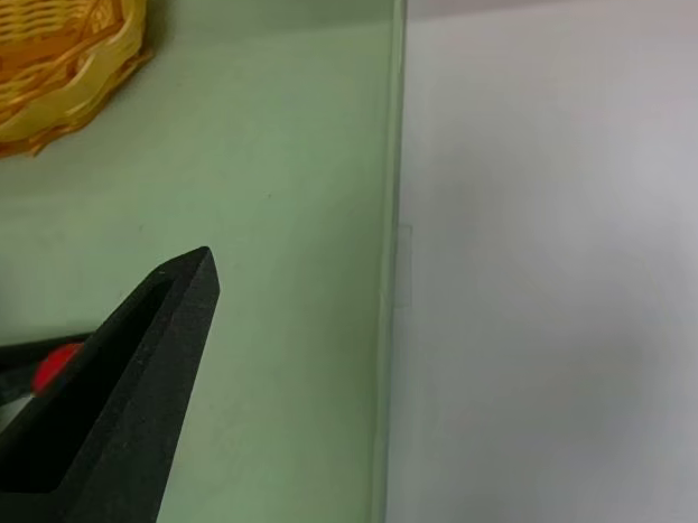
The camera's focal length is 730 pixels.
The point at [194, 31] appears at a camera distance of 33 cm.
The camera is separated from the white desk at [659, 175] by 24 cm.
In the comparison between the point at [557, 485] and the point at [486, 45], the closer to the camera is the point at [557, 485].
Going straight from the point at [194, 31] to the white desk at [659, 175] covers 21 cm.
